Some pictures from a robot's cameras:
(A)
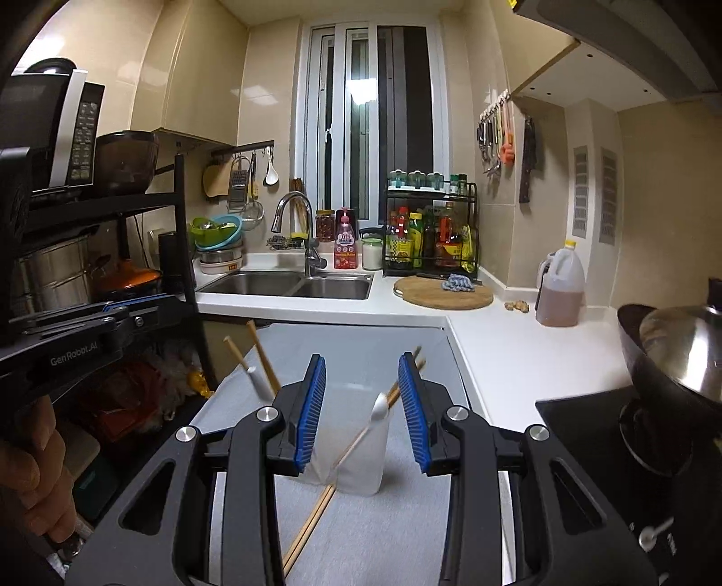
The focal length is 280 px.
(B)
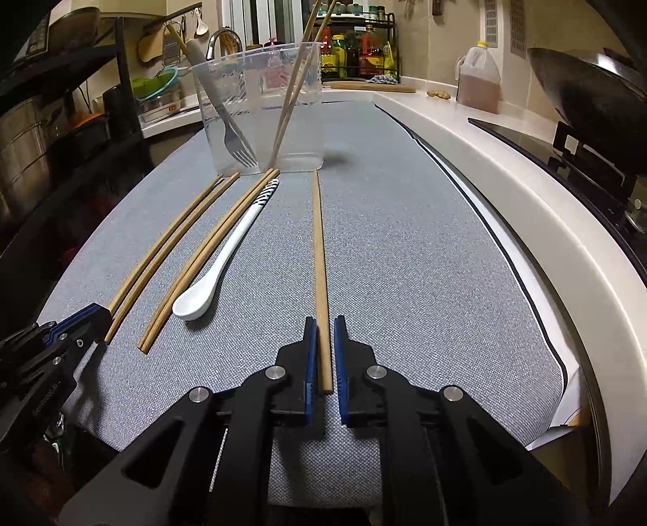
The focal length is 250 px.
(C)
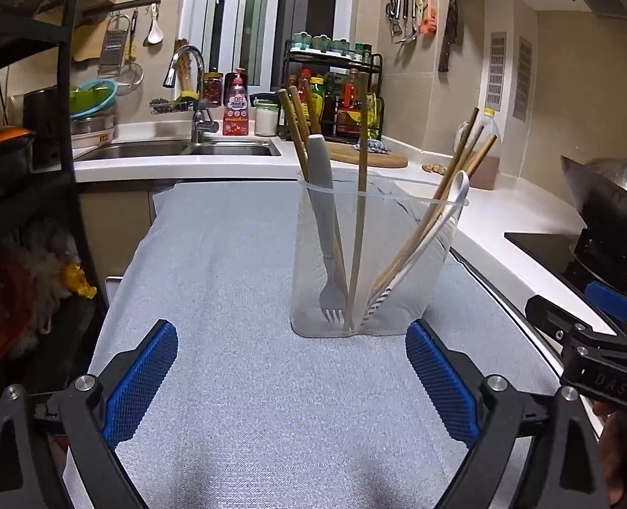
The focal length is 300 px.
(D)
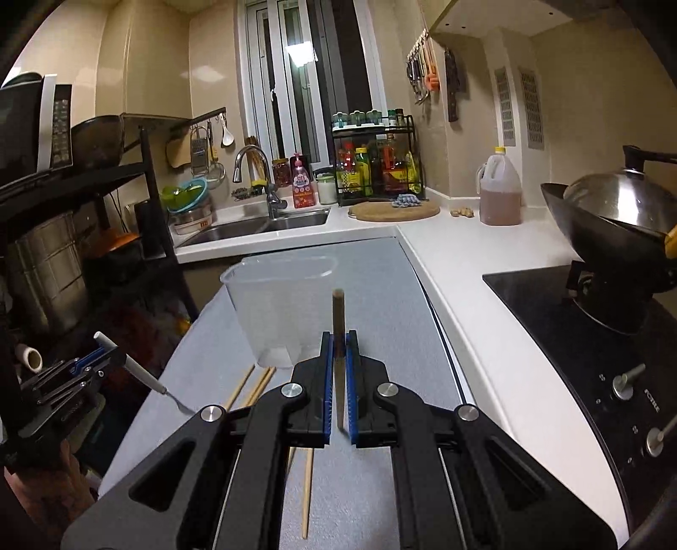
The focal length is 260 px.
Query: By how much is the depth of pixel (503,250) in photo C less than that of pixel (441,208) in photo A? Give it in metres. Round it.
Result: 0.76 m
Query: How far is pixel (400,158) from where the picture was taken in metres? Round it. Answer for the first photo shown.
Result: 1.25 m
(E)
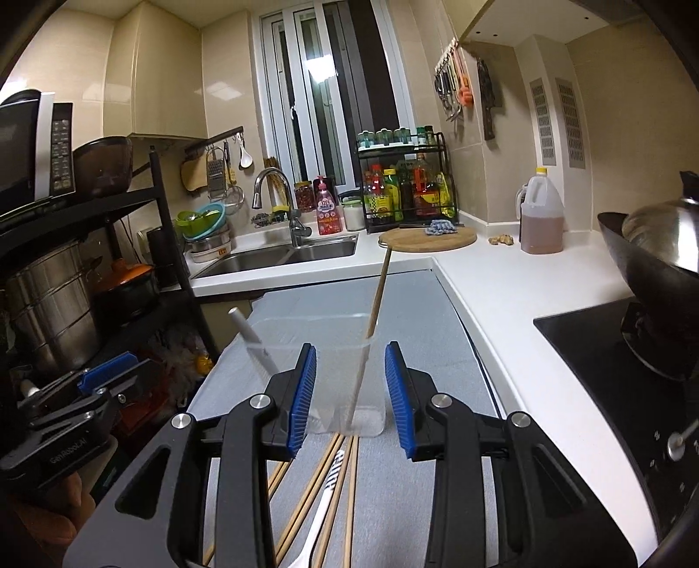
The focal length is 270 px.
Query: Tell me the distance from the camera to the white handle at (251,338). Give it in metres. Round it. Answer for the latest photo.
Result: 0.27 m
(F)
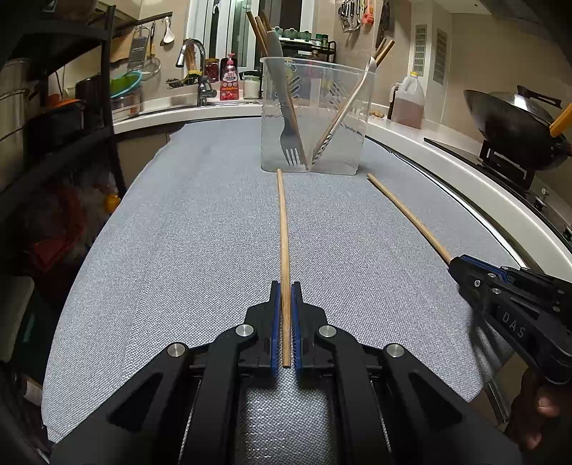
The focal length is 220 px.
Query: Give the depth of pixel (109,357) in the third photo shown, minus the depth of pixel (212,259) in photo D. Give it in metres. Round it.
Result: -0.65 m
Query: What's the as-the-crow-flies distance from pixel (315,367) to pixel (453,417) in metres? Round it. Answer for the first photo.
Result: 0.06 m
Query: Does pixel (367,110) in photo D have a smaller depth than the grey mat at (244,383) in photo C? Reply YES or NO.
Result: NO
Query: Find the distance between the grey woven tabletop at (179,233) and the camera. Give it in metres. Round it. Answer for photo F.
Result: 0.17 m
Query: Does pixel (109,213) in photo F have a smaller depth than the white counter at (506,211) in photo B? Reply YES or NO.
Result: NO
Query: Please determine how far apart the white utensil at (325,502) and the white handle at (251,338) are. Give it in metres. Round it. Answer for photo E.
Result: 0.20 m
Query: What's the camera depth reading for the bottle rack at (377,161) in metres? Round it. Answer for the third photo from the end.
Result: 1.15 m
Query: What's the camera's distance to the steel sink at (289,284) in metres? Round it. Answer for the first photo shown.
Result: 1.13 m
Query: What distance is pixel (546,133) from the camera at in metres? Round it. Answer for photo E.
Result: 0.57 m
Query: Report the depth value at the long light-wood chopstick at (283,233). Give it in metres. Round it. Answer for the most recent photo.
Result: 0.18 m
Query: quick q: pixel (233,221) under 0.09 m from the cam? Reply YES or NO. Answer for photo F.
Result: NO
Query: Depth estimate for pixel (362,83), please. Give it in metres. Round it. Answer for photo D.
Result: 1.11 m
